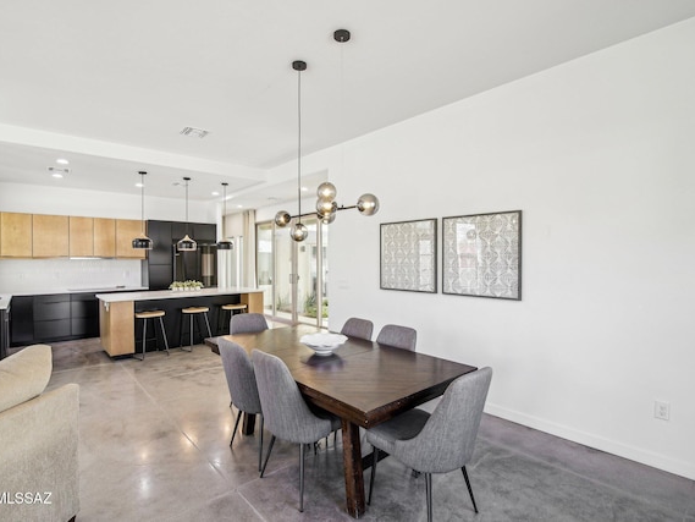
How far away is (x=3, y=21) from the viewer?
2435 mm

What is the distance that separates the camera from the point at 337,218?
5213 mm

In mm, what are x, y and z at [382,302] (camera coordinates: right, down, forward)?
(428, 507, 4622)

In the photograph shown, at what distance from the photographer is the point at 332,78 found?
3325 mm

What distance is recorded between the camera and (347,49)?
9.45 ft

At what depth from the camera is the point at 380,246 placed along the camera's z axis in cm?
463

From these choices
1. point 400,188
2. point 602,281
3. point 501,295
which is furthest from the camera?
point 400,188

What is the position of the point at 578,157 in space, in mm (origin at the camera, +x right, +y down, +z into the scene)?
(1846, -833, 3078)

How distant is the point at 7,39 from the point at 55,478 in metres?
2.96

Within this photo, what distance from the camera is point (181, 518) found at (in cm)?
210

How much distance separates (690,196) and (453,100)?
211cm

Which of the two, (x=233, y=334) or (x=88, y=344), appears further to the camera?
(x=88, y=344)

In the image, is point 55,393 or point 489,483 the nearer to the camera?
point 55,393

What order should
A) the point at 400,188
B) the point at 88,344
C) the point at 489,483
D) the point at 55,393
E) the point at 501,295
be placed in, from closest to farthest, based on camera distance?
1. the point at 55,393
2. the point at 489,483
3. the point at 501,295
4. the point at 400,188
5. the point at 88,344

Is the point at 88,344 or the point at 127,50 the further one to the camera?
the point at 88,344

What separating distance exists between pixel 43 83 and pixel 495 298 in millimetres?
4538

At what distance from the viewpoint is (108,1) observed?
2.28 m

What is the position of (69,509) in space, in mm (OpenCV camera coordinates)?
(-1463, 1301, 1930)

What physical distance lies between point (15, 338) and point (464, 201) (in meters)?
7.42

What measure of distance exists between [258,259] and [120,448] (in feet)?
22.0

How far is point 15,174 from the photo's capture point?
5.86 m

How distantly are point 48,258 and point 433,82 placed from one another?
23.9ft

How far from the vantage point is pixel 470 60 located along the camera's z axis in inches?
122
